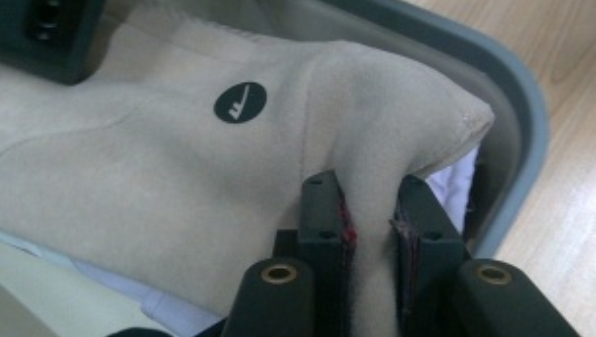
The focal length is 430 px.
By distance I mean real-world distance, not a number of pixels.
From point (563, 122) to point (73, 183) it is 0.216 metres.
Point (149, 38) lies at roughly 0.162 metres from the camera.
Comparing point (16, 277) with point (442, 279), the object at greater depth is point (16, 277).
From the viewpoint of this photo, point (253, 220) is 0.107 metres away.
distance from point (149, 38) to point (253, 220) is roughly 0.093 metres
